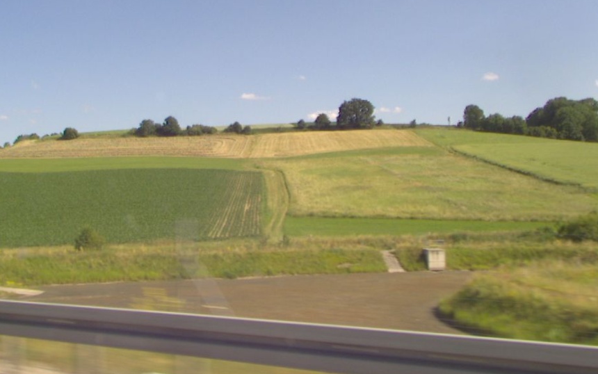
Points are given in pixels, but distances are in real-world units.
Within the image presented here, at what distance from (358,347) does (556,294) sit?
13.4m

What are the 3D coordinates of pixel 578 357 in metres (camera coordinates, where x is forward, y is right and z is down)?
(36.81, 14.40, 8.57)

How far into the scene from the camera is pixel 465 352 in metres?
41.0

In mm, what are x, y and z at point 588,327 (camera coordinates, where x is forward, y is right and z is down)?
(38659, 15601, 7369)

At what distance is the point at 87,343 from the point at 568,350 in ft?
121

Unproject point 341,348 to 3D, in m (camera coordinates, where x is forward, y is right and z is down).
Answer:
(41.66, 2.46, 9.47)

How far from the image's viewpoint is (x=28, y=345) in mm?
6876

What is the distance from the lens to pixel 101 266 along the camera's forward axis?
255 ft

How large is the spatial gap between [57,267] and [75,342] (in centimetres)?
7573

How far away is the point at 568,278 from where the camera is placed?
58333mm

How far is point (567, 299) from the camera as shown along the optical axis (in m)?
43.2

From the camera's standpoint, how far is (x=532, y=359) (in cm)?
3940

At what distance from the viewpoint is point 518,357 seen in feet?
130

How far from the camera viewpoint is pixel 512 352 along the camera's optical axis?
134 ft

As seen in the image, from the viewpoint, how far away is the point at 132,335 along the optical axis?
17.2 ft

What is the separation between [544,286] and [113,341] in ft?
158
